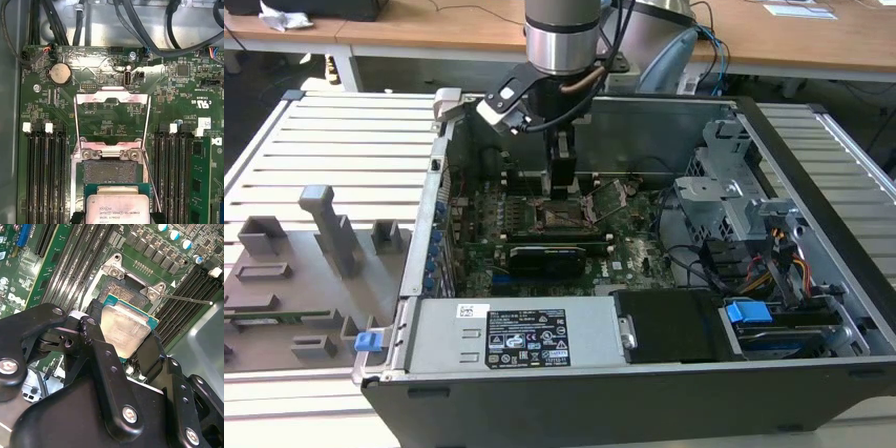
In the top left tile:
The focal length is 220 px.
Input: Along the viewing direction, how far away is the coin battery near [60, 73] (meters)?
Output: 0.216 m
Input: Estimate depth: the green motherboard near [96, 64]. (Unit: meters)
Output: 0.223 m
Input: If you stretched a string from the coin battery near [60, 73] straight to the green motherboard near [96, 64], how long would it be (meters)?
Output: 0.036 m
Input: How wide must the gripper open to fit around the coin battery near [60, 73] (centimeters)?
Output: 2.3 cm
